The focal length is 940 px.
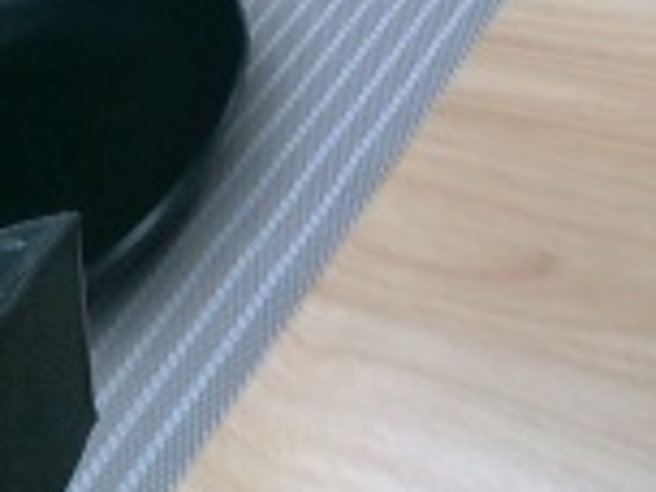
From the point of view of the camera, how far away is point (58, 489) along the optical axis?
0.089 meters

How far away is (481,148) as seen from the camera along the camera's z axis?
276 millimetres

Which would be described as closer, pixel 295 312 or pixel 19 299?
pixel 19 299

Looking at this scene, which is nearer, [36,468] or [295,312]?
[36,468]

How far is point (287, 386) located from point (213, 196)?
3.14 inches

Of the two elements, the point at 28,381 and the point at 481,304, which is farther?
the point at 481,304

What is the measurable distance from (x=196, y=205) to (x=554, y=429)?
0.452ft

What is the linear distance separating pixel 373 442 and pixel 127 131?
0.516 ft

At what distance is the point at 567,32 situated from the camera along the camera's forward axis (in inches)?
11.59

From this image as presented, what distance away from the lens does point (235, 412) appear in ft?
0.806

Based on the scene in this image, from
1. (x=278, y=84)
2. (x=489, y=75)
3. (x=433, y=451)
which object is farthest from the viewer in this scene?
(x=278, y=84)

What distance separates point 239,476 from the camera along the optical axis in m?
0.234

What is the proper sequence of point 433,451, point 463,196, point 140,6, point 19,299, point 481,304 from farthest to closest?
point 140,6 → point 463,196 → point 481,304 → point 433,451 → point 19,299

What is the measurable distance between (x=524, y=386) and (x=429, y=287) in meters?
0.041

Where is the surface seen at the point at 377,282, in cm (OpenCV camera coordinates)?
(1.4, 1.0, 25.7)

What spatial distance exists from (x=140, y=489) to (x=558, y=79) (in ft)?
0.552

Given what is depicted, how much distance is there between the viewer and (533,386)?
22.3cm

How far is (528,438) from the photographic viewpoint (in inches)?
8.46

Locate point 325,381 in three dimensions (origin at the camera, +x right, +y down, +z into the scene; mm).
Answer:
(-1, 35, 243)

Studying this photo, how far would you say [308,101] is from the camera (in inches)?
12.37

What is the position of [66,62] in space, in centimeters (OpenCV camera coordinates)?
(-10.2, -7.2, 36.3)

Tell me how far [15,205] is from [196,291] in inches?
3.56

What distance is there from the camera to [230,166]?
0.306m
